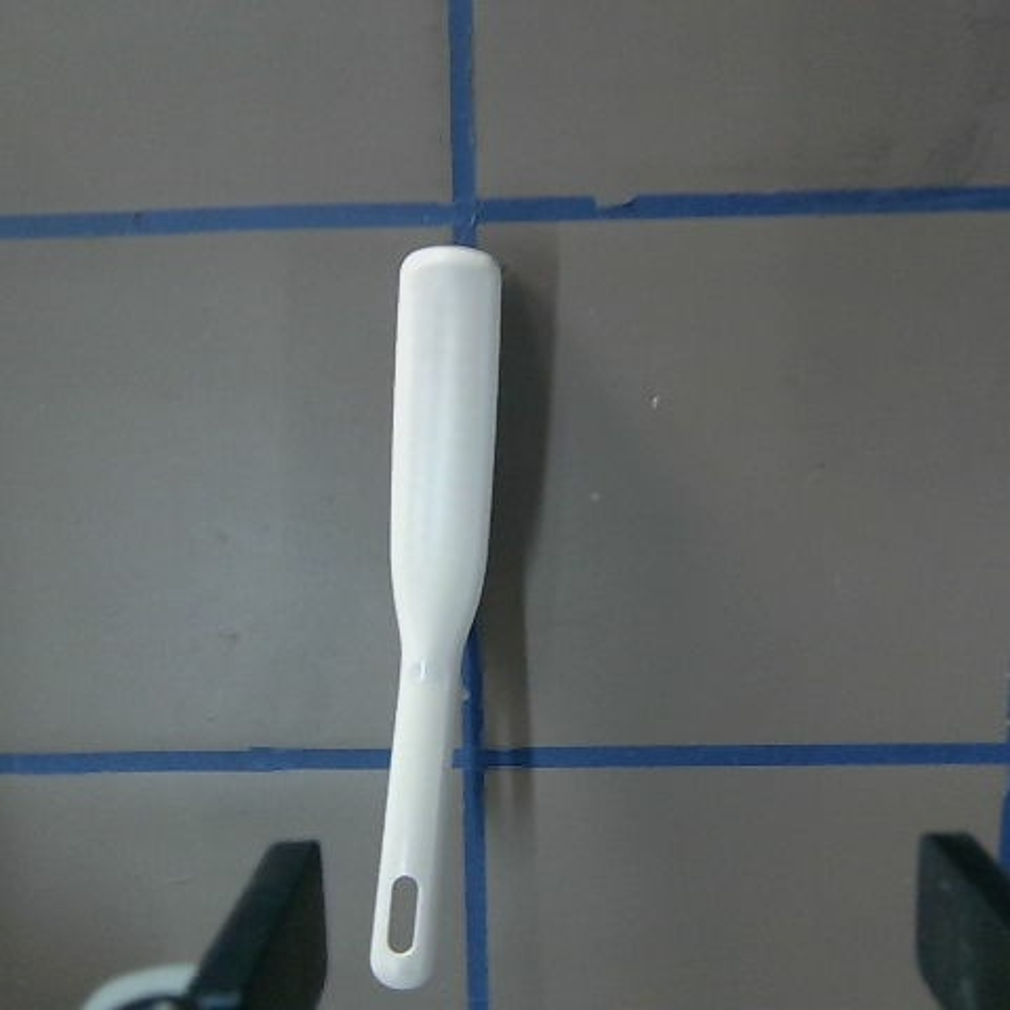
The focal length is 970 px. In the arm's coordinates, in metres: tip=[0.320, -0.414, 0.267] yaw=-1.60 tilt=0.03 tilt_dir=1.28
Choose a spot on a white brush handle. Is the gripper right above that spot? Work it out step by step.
White brush handle: at (451, 283)
Spot straight below the gripper: (592, 584)
Gap right in the image ≈ -0.052 m
Gap up in the image ≈ 0.124 m
Image right, in the arm's axes = (cos(yaw), sin(yaw)) = (cos(-1.60), sin(-1.60)) = (-0.029, -1.000)
Image up, in the arm's axes = (-sin(yaw), cos(yaw)) = (1.000, -0.029)
Move = gap right × image right + gap up × image up = -0.052 × (-0.029, -1.000) + 0.124 × (1.000, -0.029) = (0.126, 0.048) m
New position = tip + move = (0.320, -0.414) + (0.126, 0.048) = (0.446, -0.366) m
Length of the move = √(0.126² + 0.048²) = 0.135 m
Lined up (within 0.02 m)? 0.135 ≥ 0.02, so no
